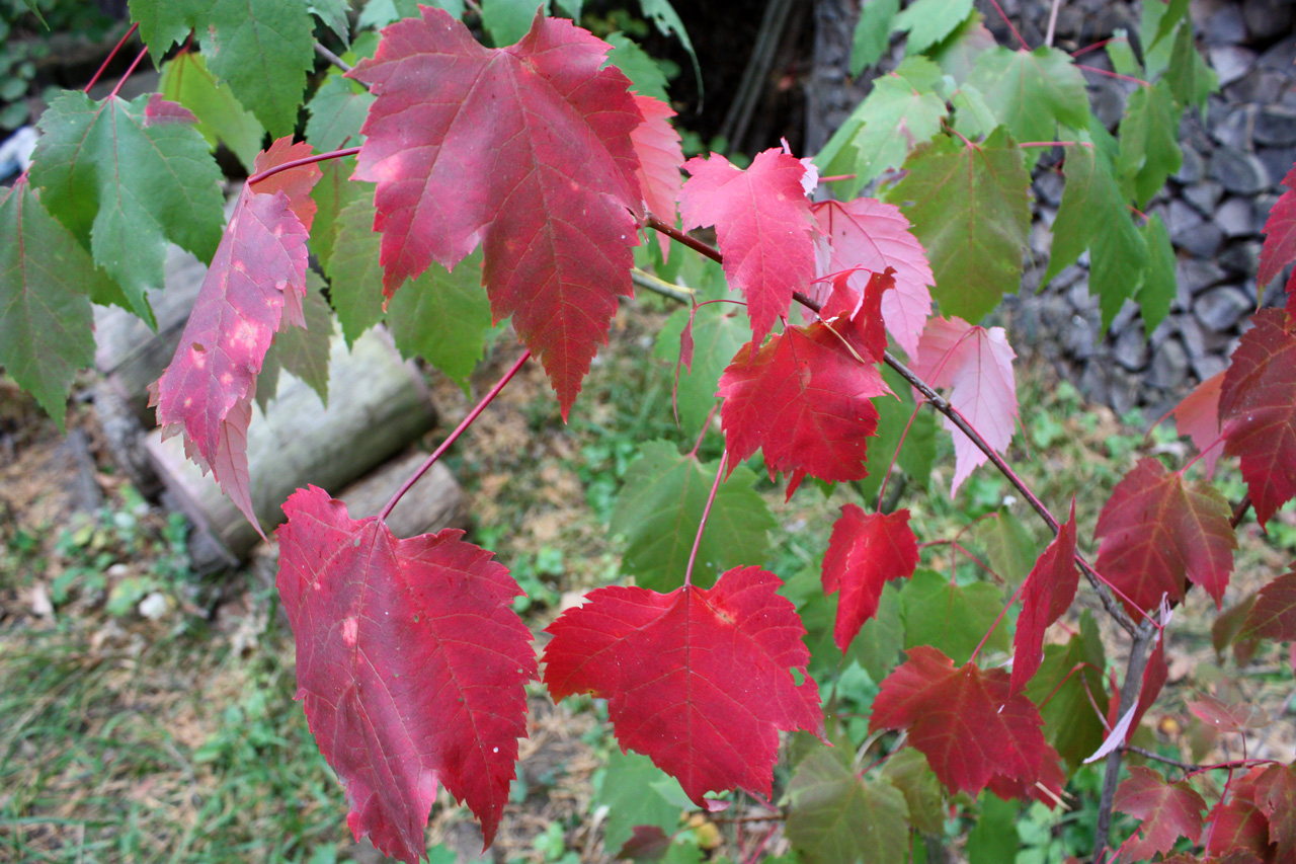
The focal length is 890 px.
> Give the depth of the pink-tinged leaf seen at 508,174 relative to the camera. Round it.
Close to 23 centimetres.
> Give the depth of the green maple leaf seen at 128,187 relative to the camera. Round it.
Close to 31 centimetres.
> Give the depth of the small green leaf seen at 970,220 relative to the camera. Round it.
Close to 34 centimetres.
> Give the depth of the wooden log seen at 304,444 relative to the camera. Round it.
Close to 94 centimetres.
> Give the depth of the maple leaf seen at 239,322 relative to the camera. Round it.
Close to 23 centimetres.
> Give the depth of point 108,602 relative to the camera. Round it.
Close to 95 centimetres.
